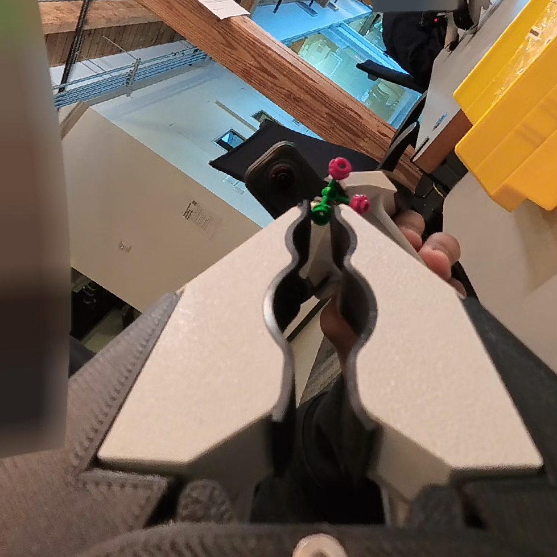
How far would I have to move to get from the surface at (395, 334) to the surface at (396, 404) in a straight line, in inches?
roughly 0.6 inches

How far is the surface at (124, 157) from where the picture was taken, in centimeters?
roughly 447.5 centimeters

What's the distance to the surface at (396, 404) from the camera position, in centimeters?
roughly 7.2 centimeters

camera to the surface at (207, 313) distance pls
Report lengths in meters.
roughly 0.092 meters

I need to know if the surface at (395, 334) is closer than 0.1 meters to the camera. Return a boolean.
true

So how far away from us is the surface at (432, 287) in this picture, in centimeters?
roughly 9.4 centimeters

